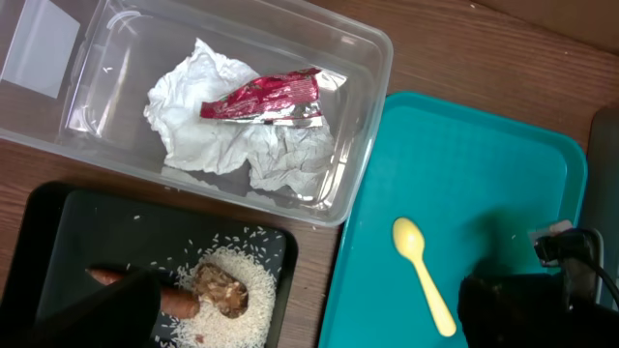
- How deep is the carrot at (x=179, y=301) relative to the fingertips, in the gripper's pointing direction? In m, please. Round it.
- About 0.17 m, forward only.
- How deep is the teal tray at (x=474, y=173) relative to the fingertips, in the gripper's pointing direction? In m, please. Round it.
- About 0.30 m, forward only.
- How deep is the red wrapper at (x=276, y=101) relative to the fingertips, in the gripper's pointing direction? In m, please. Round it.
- About 0.25 m, forward only.
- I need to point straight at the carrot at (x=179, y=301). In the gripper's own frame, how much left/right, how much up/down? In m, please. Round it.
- Shift 0.14 m left and 0.20 m down.
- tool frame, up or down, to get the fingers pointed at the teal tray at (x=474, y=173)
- Go down.
